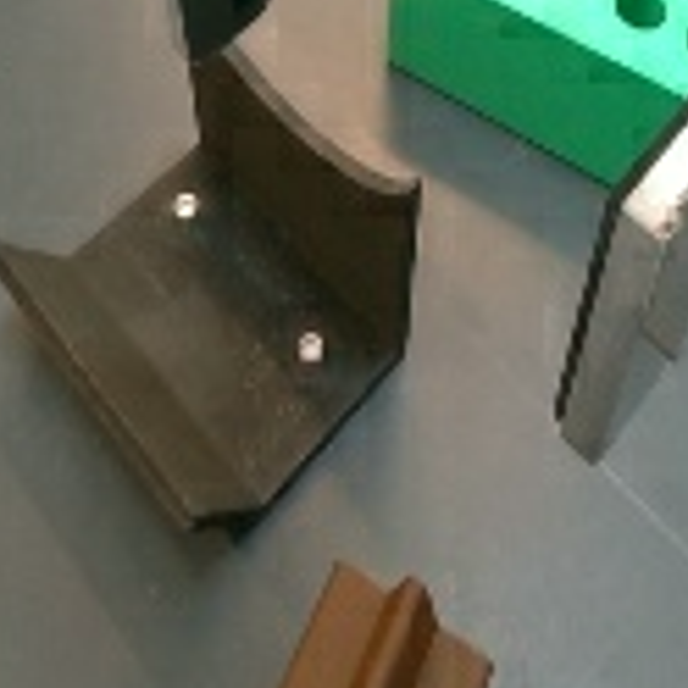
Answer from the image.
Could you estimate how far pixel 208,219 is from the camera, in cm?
That's 36.4 centimetres.

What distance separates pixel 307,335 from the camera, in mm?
I'd say 332 millimetres.

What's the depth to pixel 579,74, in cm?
It's 36.0 centimetres away.

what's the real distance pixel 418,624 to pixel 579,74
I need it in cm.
That's roughly 19.8 centimetres.

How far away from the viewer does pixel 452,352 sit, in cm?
Depth: 34.4 centimetres.

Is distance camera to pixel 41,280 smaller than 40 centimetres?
yes

